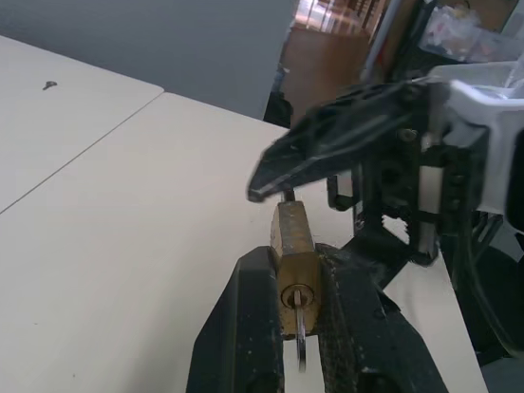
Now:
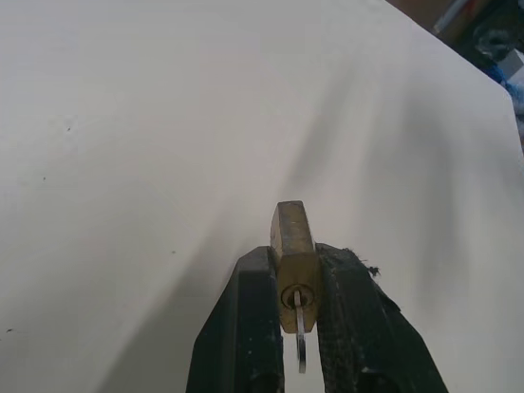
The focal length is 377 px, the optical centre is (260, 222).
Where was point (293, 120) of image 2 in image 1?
hidden
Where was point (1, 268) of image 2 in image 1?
out of view
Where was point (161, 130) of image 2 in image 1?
[136, 342]
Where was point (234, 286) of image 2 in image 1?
on the gripper
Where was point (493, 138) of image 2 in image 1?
hidden
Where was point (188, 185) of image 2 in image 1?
[164, 381]
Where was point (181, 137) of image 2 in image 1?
[152, 341]
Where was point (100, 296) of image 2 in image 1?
out of view
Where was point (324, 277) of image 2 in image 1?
on the gripper
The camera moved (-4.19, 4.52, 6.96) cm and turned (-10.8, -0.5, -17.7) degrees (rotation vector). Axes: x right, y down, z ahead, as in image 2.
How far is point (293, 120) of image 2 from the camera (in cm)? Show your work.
Same point in image 1: hidden, so can't triangulate
Estimated depth ≈ 21.9 cm
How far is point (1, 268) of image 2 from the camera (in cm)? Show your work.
Same point in image 1: out of view, so can't triangulate
Estimated depth ≈ 10.7 cm
